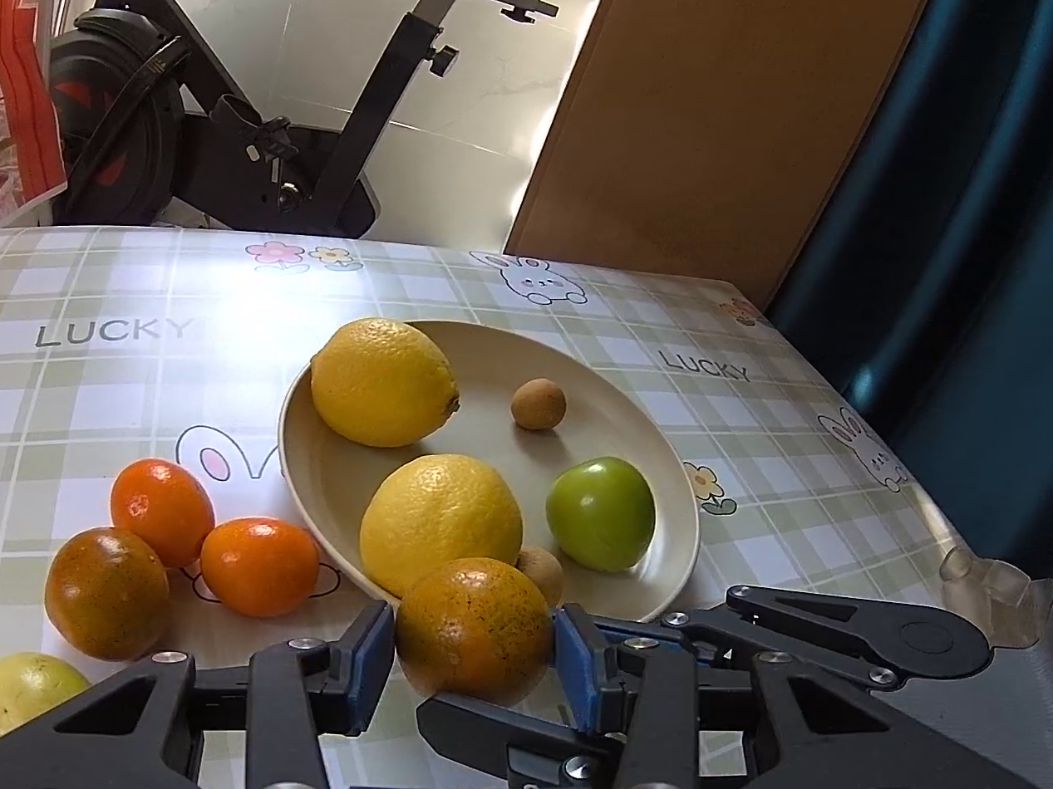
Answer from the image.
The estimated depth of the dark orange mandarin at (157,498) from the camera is 19 cm.
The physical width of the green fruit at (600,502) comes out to 4 cm.
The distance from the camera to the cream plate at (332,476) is 26 cm.
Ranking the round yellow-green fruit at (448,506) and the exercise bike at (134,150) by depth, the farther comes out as the exercise bike.
